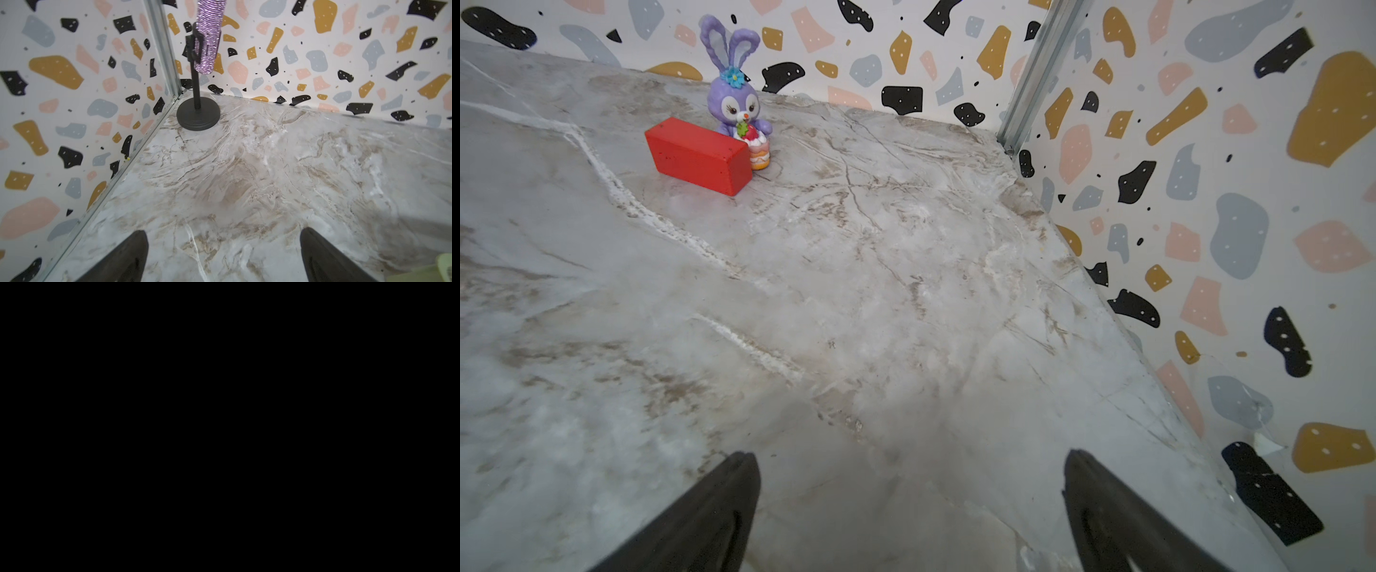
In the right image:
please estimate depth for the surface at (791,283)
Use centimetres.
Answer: 20.7 centimetres
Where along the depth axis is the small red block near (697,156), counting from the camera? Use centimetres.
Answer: 22.2 centimetres
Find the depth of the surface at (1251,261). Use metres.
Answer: 0.243 metres
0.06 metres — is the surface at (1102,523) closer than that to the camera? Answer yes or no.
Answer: no
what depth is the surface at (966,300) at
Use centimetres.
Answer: 23.7 centimetres
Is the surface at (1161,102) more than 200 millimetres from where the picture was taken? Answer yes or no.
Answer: yes
